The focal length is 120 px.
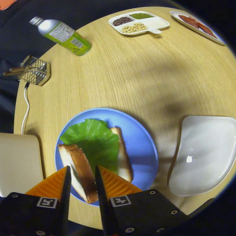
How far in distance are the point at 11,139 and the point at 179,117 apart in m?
0.37

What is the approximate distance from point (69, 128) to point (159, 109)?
0.555ft

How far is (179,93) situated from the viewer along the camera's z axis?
0.566 ft

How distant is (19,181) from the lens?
0.575 ft

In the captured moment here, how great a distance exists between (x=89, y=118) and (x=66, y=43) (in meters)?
0.23

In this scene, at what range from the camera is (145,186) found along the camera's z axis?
142 mm

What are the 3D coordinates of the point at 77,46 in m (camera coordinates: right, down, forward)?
(-0.088, -0.219, 0.243)

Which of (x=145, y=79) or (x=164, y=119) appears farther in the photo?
(x=145, y=79)

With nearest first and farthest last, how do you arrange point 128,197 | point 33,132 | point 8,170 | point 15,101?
1. point 128,197
2. point 8,170
3. point 33,132
4. point 15,101

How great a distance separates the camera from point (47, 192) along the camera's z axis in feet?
0.22

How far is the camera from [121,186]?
0.305 feet

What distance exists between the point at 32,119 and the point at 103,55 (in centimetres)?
34.8

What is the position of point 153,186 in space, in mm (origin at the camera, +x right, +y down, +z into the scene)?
(69, 122, 155)

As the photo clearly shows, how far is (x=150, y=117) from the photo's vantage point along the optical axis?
7.34 inches

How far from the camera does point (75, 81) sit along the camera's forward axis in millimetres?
280

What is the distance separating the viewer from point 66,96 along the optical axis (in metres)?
0.28

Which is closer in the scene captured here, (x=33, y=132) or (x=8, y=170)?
(x=8, y=170)

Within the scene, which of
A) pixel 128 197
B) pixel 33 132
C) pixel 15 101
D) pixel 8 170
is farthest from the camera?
pixel 15 101

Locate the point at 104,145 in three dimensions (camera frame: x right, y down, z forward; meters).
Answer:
(-0.020, 0.049, 0.180)

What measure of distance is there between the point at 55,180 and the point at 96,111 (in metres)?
0.14

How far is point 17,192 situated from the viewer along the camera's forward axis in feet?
0.51

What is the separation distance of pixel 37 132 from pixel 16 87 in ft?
2.35

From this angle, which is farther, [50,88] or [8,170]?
[50,88]
